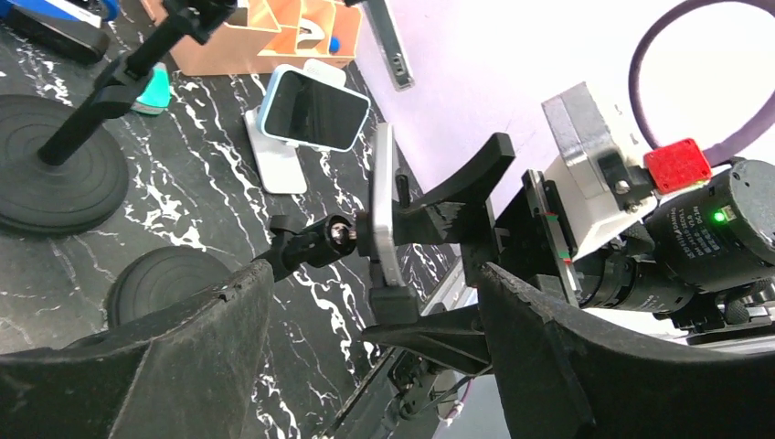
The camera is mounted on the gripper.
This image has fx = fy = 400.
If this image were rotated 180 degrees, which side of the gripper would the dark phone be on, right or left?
Right
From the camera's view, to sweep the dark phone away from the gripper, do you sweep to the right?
No
